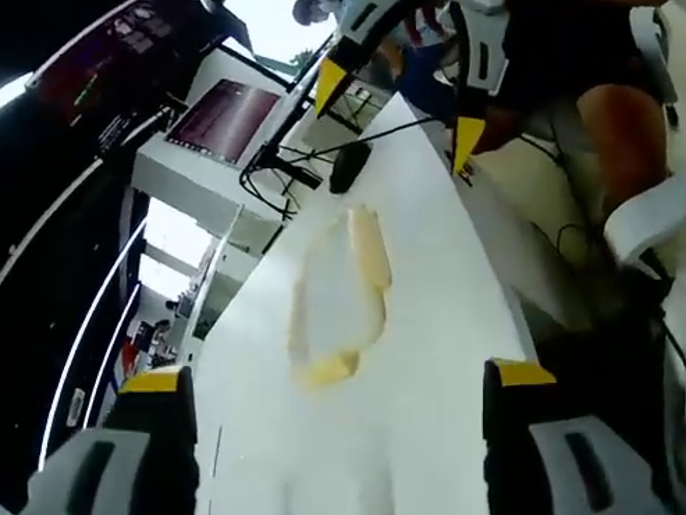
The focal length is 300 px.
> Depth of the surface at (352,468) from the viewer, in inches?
Depth: 7 inches.
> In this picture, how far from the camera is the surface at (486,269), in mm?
171 millimetres, roughly.
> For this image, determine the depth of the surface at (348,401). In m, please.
0.23 metres from the camera.
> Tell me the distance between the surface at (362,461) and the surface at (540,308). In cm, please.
Looks like 21 centimetres.
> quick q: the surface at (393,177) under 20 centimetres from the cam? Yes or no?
No.
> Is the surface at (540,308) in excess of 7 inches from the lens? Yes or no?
Yes.
